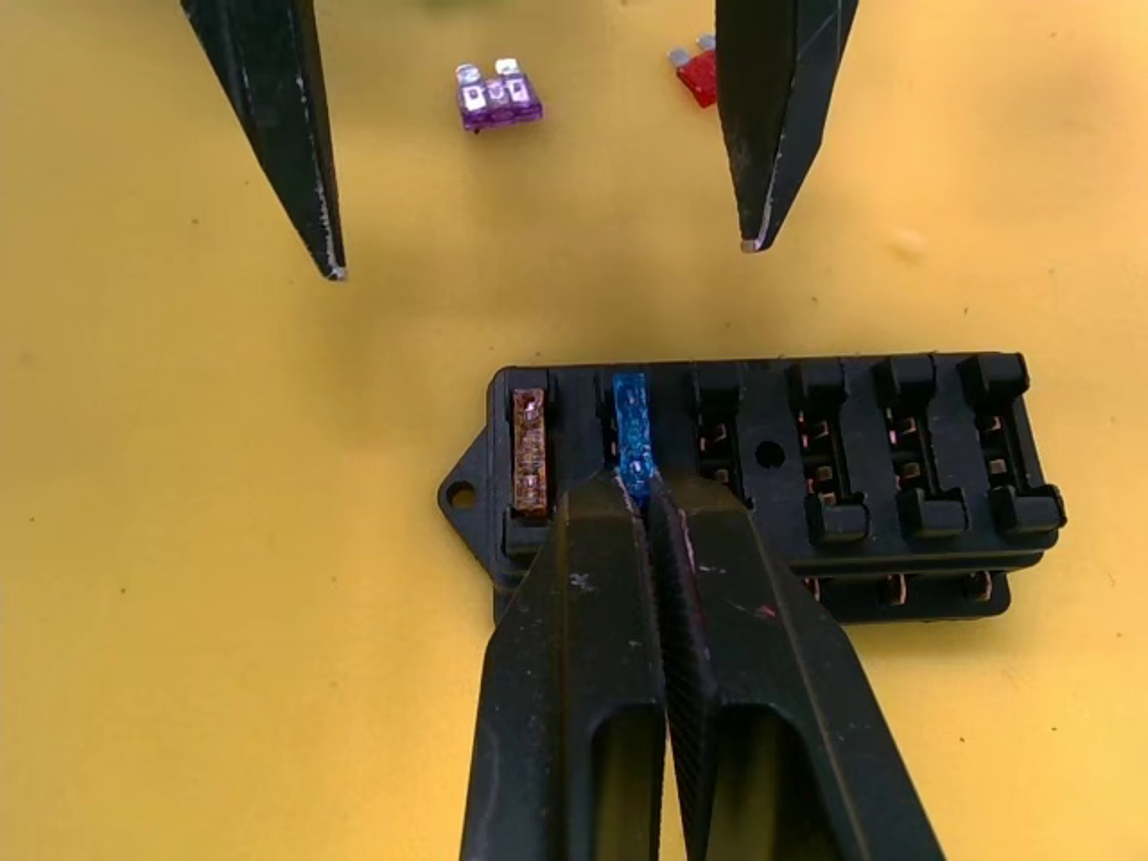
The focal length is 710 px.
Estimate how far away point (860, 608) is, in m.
0.126
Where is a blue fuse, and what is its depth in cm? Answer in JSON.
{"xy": [632, 411], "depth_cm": 11.3}
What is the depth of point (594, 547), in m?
0.073
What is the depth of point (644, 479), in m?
0.105
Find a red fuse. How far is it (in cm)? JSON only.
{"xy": [695, 70], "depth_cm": 17.1}
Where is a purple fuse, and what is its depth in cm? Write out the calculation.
Pixel: (504, 99)
Edge pixels: (457, 100), (531, 86)
Size in the image = √((531 − 457)² + (100 − 86)²) = 75 px
Actual size ≈ 1.8 cm
Distance from the camera = focal length × actual size ÷ size in the image = 710 × 1.8 ÷ 75 = 17.0 cm
